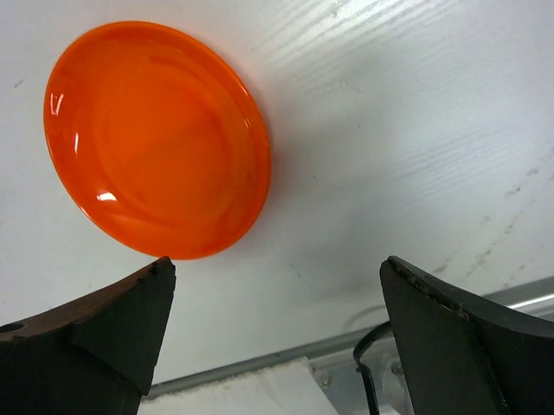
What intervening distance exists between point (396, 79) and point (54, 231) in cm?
27.8

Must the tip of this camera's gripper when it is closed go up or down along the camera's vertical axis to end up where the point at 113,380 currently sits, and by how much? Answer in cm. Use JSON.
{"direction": "down", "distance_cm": 2.4}

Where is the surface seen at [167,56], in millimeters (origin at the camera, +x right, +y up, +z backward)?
(-64, 87, -191)

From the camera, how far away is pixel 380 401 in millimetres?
249

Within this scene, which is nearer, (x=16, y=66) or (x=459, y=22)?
(x=459, y=22)

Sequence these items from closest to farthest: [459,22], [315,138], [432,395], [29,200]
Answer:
[432,395], [459,22], [315,138], [29,200]

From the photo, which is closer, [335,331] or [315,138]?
[315,138]

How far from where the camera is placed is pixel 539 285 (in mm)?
219

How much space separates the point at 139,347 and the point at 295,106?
148 mm

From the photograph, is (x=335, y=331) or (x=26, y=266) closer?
(x=335, y=331)

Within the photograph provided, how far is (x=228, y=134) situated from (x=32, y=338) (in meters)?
0.16

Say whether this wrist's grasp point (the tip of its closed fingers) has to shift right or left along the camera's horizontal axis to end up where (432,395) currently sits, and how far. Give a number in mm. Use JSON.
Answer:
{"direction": "right", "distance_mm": 46}

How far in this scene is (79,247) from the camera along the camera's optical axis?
0.908ft

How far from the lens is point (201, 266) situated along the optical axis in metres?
0.26

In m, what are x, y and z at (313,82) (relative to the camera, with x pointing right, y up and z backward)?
(0.018, 0.072, -0.191)

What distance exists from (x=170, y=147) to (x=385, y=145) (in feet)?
0.44

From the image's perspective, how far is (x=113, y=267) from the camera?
0.919 feet

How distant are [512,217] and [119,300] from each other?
215mm

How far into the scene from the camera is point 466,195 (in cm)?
20.3

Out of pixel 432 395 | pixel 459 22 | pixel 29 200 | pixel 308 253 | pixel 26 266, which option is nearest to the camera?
pixel 432 395

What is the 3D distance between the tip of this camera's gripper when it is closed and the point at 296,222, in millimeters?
85

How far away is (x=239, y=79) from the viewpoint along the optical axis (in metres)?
0.19

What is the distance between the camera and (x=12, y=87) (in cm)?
22.5

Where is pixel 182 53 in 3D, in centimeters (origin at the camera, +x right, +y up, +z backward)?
(-5.5, 8.7, -18.8)

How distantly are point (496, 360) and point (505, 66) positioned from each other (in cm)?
16.1

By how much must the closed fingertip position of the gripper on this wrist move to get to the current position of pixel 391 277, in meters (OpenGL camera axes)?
(0.045, -0.003, 0.016)

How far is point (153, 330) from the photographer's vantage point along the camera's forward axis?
0.12 metres
